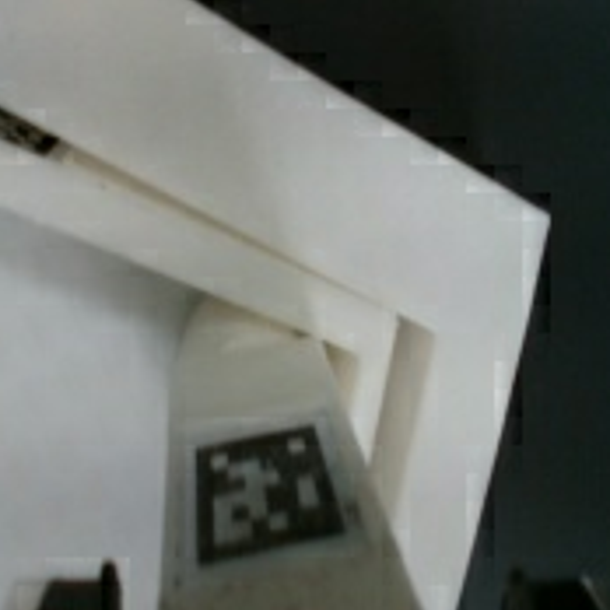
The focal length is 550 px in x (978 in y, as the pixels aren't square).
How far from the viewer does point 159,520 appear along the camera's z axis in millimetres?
142

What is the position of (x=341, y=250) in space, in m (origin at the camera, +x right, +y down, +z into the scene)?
(0.007, -0.006, 0.113)

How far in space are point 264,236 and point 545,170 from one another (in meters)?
0.082

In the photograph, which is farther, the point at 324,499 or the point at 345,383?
the point at 345,383

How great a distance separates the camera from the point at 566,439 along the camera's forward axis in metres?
0.164

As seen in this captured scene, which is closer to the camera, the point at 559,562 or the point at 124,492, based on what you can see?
the point at 124,492

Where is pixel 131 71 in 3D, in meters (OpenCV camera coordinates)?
(-0.031, -0.024, 0.099)

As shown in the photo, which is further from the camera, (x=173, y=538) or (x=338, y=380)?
(x=338, y=380)

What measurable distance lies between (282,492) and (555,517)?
4.97 inches

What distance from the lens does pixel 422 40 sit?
137mm

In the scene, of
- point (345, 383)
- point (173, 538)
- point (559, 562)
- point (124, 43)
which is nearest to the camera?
point (173, 538)

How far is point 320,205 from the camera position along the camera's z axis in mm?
110

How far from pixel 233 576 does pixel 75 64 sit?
62mm

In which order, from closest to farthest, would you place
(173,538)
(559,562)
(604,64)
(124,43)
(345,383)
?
(173,538) → (124,43) → (345,383) → (604,64) → (559,562)

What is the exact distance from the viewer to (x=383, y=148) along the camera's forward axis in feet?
0.365

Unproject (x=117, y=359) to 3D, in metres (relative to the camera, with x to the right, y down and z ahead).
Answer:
(-0.046, 0.007, 0.133)

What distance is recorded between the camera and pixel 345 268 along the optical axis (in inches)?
4.47

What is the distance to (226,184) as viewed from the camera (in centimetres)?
10.5

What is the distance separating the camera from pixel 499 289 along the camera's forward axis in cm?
12.2

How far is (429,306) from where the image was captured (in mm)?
119

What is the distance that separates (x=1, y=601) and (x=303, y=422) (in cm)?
9.6

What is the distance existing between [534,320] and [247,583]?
11.6 centimetres

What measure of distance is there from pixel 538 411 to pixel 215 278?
10.1 cm
